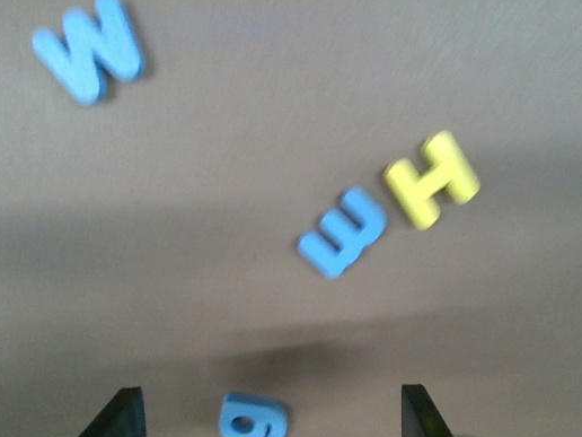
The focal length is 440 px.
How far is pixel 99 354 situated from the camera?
211 mm

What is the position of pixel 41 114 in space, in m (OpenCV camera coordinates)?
(-0.107, -0.045, 0.191)

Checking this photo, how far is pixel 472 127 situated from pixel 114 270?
0.175m

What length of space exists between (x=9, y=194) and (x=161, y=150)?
72 mm

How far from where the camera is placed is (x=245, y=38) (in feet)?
0.607

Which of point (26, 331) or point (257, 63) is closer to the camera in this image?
point (257, 63)

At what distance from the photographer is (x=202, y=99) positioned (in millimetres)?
190

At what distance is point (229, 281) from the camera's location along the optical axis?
20.4 cm

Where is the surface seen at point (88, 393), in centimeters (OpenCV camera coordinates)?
(-10.1, 8.7, 21.5)

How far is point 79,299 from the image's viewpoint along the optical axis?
20.6 cm

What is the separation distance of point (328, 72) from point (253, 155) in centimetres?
4.8

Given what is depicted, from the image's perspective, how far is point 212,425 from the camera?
219 mm

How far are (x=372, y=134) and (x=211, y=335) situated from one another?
120 millimetres

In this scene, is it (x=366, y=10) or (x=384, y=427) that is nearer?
(x=366, y=10)

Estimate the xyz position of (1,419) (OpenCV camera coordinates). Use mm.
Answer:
(-145, 101, 218)

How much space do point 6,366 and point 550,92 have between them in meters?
0.284

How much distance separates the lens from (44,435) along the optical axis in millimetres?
220

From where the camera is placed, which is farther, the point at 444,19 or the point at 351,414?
the point at 351,414

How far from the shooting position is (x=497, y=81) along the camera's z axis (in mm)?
188

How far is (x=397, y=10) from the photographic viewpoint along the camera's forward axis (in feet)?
0.600

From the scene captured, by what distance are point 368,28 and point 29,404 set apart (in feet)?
0.785
